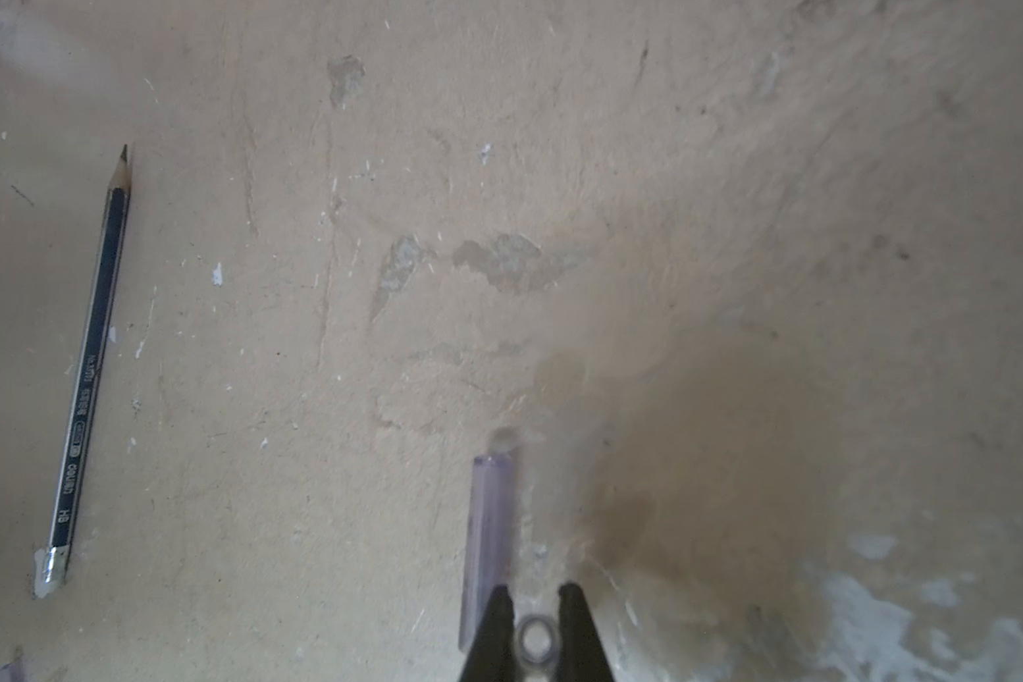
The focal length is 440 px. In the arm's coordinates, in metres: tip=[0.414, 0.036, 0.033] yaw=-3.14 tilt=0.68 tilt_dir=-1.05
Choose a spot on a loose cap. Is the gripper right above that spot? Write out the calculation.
Loose cap: pixel (487, 542)
Going straight down, the gripper lands at: (562, 581)
Offset right in the image ≈ -0.021 m
Offset up in the image ≈ 0.007 m
Image right, in the arm's axes = (cos(yaw), sin(yaw)) = (cos(-3.14), sin(-3.14)) = (-1.000, -0.002)
Image up, in the arm's axes = (-sin(yaw), cos(yaw)) = (0.002, -1.000)
Move = offset right * image right + offset up * image up = -0.021 * (-1.000, -0.002) + 0.007 * (0.002, -1.000) = (0.021, -0.007) m
New position = tip + move = (0.414, 0.036) + (0.021, -0.007) = (0.435, 0.029) m
Length of the move = sqrt(0.021^2 + (-0.007)^2) = 0.022 m
Lined up (within 0.02 m)? 0.022 >= 0.02, so no
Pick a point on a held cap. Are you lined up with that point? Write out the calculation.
Held cap: pixel (538, 638)
Going straight down, the gripper lands at: (562, 581)
Offset right in the image ≈ -0.007 m
Offset up in the image ≈ -0.015 m
Image right, in the arm's axes = (cos(yaw), sin(yaw)) = (cos(-3.14), sin(-3.14)) = (-1.000, -0.002)
Image up, in the arm's axes = (-sin(yaw), cos(yaw)) = (0.002, -1.000)
Move = offset right * image right + offset up * image up = -0.007 * (-1.000, -0.002) + (-0.015) * (0.002, -1.000) = (0.007, 0.015) m
New position = tip + move = (0.414, 0.036) + (0.007, 0.015) = (0.421, 0.051) m
Length of the move = sqrt(0.007^2 + 0.015^2) = 0.017 m
Lined up (within 0.02 m)? 0.017 < 0.02, so yes
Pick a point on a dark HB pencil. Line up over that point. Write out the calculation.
Dark HB pencil: pixel (88, 391)
Going straight down, the gripper lands at: (562, 581)
Offset right in the image ≈ -0.221 m
Offset up in the image ≈ 0.048 m
Image right, in the arm's axes = (cos(yaw), sin(yaw)) = (cos(-3.14), sin(-3.14)) = (-1.000, -0.002)
Image up, in the arm's axes = (-sin(yaw), cos(yaw)) = (0.002, -1.000)
Move = offset right * image right + offset up * image up = -0.221 * (-1.000, -0.002) + 0.048 * (0.002, -1.000) = (0.221, -0.048) m
New position = tip + move = (0.414, 0.036) + (0.221, -0.048) = (0.635, -0.012) m
Length of the move = sqrt(0.221^2 + (-0.048)^2) = 0.226 m
Lined up already (within 0.02 m)? 0.226 >= 0.02, so no
